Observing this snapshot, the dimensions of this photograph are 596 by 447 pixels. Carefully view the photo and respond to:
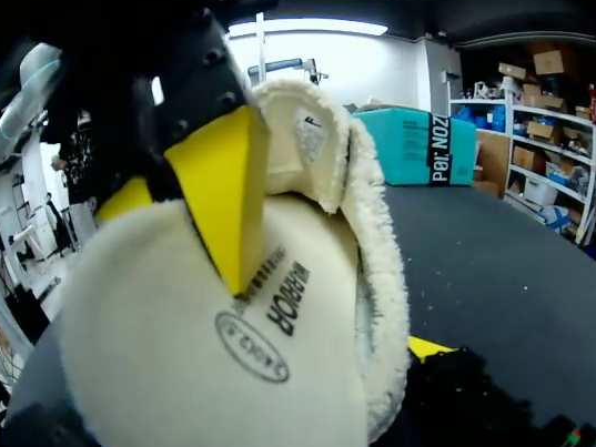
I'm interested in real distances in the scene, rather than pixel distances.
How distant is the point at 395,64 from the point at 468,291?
4073mm

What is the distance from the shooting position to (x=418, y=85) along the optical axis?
3.016 metres

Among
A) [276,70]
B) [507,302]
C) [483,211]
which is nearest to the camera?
[507,302]

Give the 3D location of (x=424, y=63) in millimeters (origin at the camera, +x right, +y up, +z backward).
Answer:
(1980, 2714, -2736)

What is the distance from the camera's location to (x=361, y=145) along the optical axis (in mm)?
95

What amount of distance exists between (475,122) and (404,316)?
11.344 ft

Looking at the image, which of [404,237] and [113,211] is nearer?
[113,211]

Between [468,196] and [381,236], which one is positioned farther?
[468,196]

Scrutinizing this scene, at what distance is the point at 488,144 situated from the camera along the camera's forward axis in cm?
154.7

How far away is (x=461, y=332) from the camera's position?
99 millimetres

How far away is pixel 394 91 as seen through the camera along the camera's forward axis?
3037 millimetres

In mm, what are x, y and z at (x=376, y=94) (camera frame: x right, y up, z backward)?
(1158, 2013, -3043)

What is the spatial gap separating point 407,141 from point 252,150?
1.330ft

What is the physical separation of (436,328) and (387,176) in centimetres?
35.2

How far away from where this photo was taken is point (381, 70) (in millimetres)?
2904

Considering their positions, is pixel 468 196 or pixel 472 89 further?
pixel 472 89

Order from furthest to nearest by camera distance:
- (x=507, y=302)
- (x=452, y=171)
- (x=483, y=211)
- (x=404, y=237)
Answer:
1. (x=452, y=171)
2. (x=483, y=211)
3. (x=404, y=237)
4. (x=507, y=302)

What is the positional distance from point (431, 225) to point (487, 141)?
2249mm

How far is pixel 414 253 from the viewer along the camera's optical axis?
0.184 m

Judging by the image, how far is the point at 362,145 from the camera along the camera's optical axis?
9.5 cm

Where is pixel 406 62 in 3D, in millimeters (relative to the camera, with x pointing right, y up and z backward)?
(1712, 2743, -2872)

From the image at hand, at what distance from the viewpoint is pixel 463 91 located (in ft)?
8.672

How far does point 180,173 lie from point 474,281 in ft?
0.636
